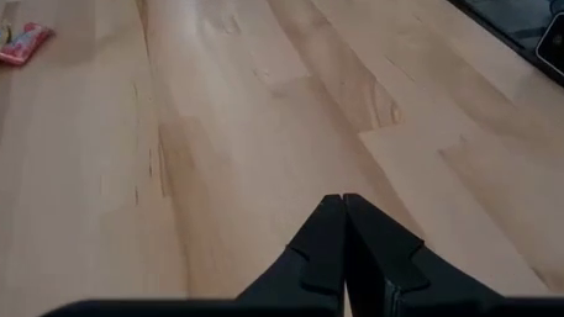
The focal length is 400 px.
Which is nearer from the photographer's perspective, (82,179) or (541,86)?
(82,179)

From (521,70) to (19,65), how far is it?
0.453 metres

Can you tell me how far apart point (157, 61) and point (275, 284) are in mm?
342

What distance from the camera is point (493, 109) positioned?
0.315 metres

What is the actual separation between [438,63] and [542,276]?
0.685 feet

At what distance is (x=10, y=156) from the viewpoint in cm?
28.7

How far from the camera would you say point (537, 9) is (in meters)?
2.166

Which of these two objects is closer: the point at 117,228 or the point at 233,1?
the point at 117,228

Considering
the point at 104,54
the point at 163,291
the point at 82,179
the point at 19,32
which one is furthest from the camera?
the point at 19,32

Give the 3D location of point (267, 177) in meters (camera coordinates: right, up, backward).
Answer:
(-0.010, -0.012, -0.271)

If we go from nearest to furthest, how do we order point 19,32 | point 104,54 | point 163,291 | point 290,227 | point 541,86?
point 163,291 < point 290,227 < point 541,86 < point 104,54 < point 19,32

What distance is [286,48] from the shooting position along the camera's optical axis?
0.378m

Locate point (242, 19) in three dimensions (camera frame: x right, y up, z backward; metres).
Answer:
(-0.041, 0.147, -0.417)

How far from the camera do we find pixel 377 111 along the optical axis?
0.315 m

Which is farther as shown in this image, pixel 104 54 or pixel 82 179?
pixel 104 54

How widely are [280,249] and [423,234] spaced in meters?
0.086

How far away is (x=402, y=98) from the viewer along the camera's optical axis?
1.070ft

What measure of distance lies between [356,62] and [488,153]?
14.2 centimetres

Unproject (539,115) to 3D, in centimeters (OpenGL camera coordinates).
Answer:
(20.8, 3.5, -31.0)

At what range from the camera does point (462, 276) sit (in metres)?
0.062

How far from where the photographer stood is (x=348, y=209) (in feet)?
0.307

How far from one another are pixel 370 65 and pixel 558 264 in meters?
0.213

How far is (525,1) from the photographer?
217.6cm
